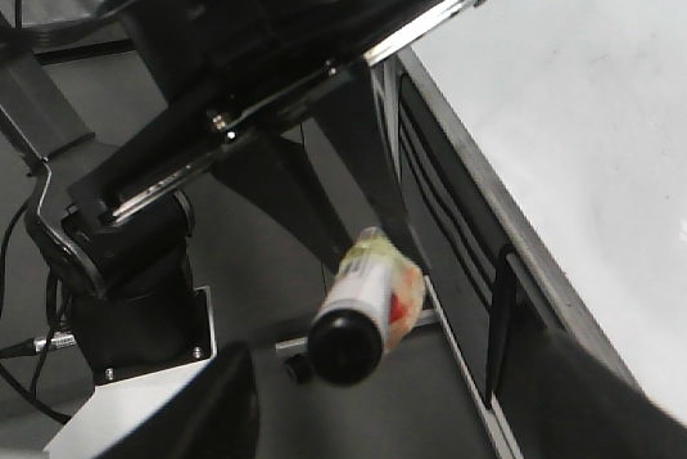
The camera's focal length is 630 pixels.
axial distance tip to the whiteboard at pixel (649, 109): 33.3 cm
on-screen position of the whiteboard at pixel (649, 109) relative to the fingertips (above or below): above
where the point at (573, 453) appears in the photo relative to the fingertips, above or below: below
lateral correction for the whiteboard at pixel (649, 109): right
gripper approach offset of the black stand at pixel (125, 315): 31.9 cm
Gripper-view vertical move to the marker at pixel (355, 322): up
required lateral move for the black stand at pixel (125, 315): left
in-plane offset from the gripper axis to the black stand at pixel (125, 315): 19.9 cm left and 16.8 cm down
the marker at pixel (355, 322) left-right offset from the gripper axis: 0.8 cm left
